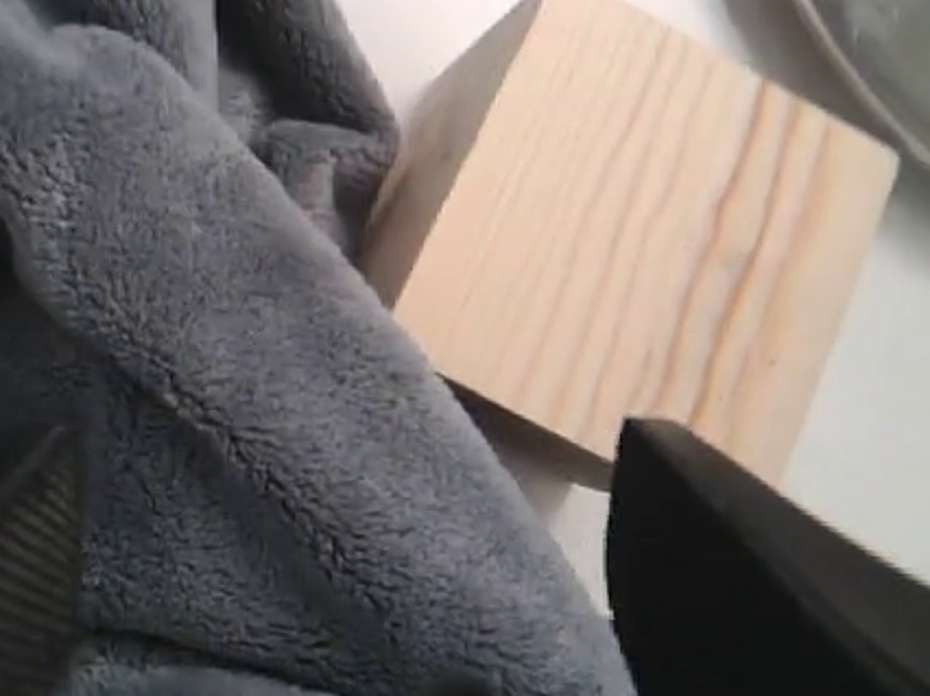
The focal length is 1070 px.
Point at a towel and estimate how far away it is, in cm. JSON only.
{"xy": [20, 132], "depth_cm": 19.6}
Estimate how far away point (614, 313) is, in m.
0.20
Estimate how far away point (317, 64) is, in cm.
23.1
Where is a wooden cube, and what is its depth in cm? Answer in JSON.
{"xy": [621, 230], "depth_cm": 19.8}
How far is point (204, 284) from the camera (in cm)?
19.0
